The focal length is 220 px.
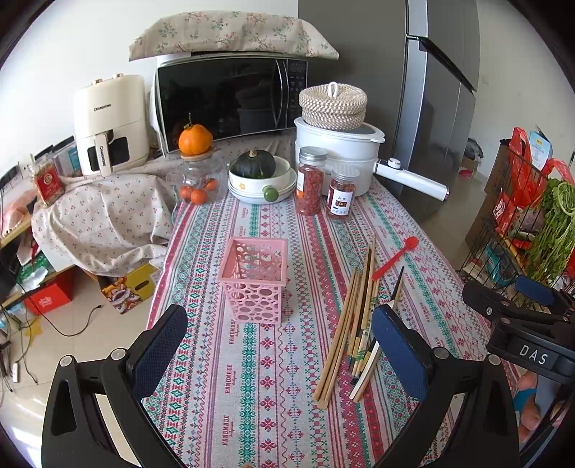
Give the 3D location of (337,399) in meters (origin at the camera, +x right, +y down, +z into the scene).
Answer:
(0.070, 0.193, 0.218)

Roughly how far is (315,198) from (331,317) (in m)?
0.270

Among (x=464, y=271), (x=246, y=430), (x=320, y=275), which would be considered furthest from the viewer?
(x=464, y=271)

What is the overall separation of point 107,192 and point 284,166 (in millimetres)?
498

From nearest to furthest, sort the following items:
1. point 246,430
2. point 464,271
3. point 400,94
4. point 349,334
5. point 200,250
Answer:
point 246,430, point 349,334, point 200,250, point 464,271, point 400,94

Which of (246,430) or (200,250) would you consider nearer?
(246,430)

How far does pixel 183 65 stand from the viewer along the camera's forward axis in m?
0.374

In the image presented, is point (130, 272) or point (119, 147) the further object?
point (130, 272)

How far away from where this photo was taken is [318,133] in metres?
0.451

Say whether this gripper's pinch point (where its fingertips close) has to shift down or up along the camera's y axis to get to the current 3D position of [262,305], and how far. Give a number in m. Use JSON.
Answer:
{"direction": "down", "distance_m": 0.044}

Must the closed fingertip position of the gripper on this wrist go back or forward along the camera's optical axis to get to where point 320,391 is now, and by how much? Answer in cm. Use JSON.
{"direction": "forward", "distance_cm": 9.2}

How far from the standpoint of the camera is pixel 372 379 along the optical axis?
23.3 cm

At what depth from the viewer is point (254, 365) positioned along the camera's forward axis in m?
0.256

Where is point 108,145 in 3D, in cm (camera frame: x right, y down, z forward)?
(-44.1, -24.8, 39.3)

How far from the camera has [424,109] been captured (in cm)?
47.4

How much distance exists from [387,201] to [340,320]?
417 millimetres

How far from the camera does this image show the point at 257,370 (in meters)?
0.251

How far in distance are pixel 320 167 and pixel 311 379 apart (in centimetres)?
38.2

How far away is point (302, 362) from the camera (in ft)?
0.855

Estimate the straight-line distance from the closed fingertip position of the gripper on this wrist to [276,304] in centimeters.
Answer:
14.7

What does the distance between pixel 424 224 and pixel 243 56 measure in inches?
47.62

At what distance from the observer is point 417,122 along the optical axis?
497mm

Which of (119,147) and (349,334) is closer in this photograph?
(349,334)

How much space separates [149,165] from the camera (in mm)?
528

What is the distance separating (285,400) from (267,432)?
49 mm

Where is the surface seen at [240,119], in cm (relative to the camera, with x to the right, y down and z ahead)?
(-12.0, -36.1, 56.9)

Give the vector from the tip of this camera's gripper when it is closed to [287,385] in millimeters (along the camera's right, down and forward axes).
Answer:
(9, 143, 104)
